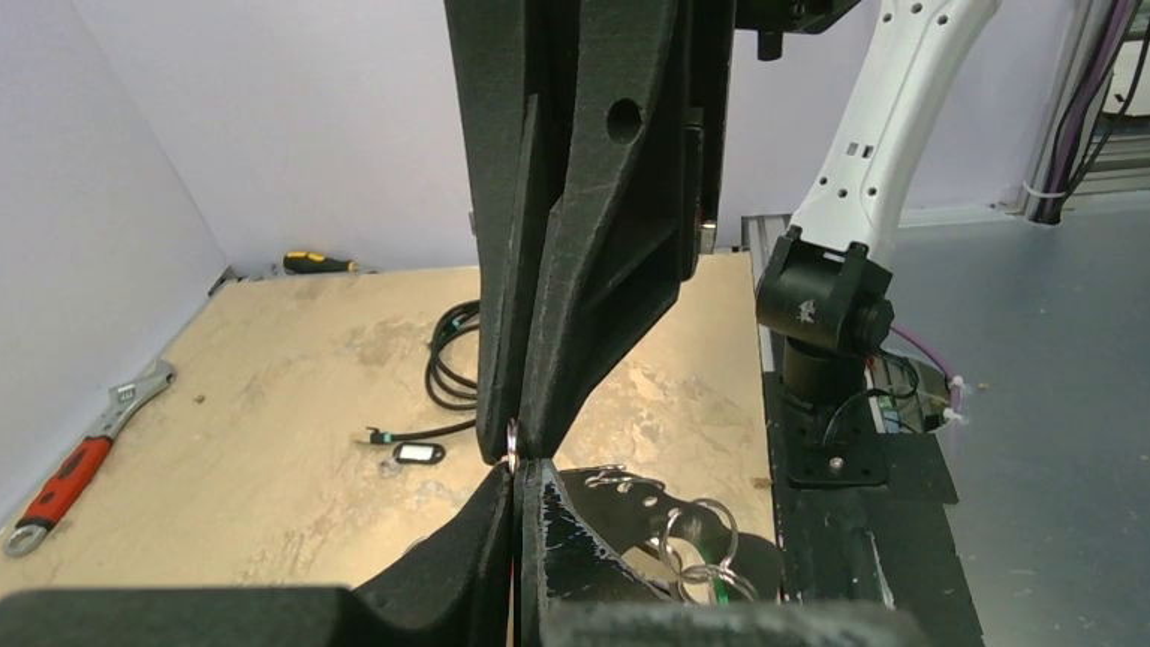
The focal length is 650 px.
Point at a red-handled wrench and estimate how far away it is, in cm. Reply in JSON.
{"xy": [128, 396], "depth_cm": 71.7}
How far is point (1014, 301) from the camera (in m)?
0.58
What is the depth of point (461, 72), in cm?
14.9
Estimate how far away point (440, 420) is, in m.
0.61
